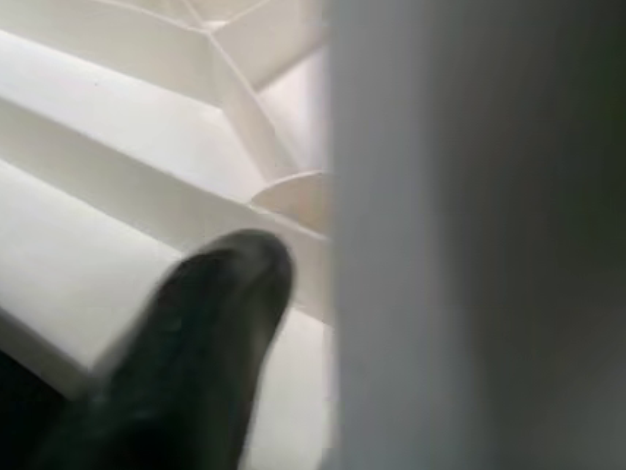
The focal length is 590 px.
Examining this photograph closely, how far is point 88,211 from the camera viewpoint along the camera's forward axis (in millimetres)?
179

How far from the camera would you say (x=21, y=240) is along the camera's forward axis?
17.1 centimetres

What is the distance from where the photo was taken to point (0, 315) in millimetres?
156

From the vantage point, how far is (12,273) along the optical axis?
0.163 m
